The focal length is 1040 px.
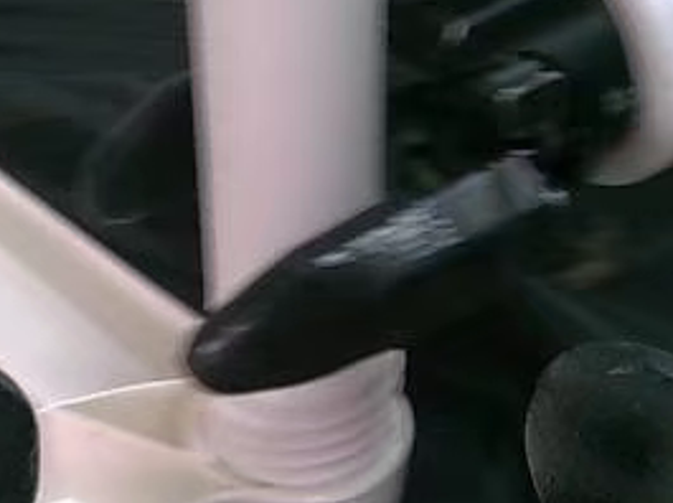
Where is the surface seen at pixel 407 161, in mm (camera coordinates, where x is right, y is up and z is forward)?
(13, 17, 200)

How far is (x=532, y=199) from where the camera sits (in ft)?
0.578

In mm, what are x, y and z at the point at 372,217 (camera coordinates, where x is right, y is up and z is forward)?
(5, 5, 170)

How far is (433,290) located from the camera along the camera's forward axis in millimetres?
166

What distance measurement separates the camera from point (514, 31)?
190mm

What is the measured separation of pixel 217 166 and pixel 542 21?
0.204ft

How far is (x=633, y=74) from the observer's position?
19.5 centimetres

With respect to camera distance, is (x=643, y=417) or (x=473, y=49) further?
(x=473, y=49)

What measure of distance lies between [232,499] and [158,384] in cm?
3.0

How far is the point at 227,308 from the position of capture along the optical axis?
6.57 inches

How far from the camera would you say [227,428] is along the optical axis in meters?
0.216

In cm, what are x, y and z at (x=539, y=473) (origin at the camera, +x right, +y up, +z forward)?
(2.0, -2.2, 10.4)

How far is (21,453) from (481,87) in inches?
4.65

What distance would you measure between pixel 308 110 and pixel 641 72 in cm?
6.3

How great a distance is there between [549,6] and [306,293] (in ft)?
0.233

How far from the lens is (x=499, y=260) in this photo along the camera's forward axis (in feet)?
0.562

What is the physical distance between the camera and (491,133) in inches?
7.42

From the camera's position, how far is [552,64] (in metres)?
0.188
